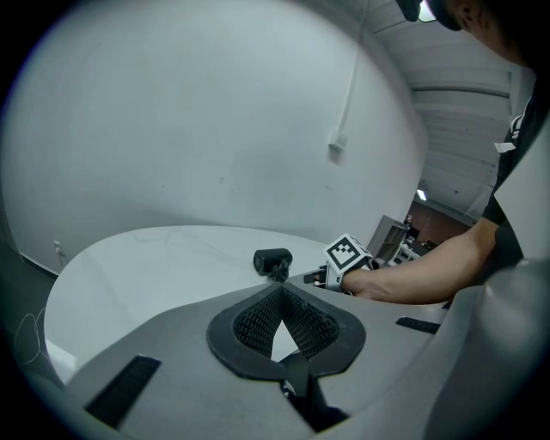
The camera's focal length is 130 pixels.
From the lens, the point at column 289, row 253 is about 436 millimeters away.
Out of the point at column 277, row 239 and the point at column 178, row 173, closest to the camera is the point at column 178, row 173.
The scene depth at the point at column 237, row 250 is 481 millimeters.
